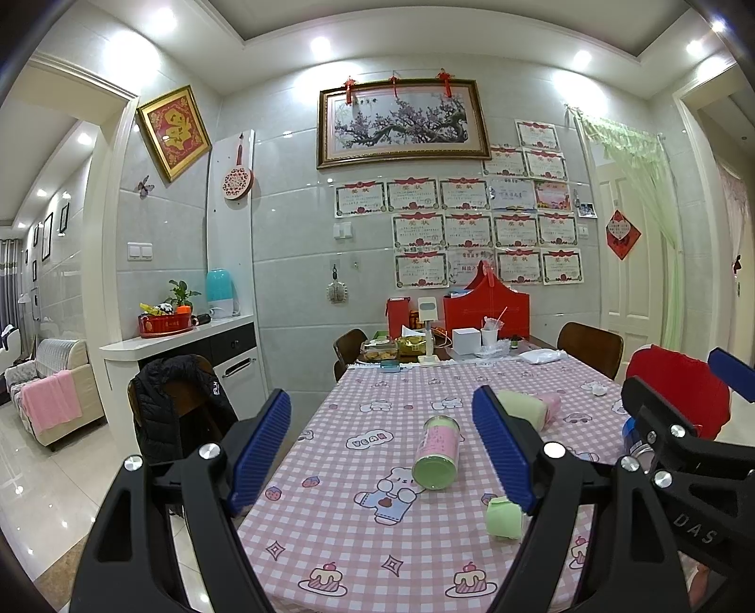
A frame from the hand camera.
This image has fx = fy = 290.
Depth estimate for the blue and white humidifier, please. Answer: 1437 mm
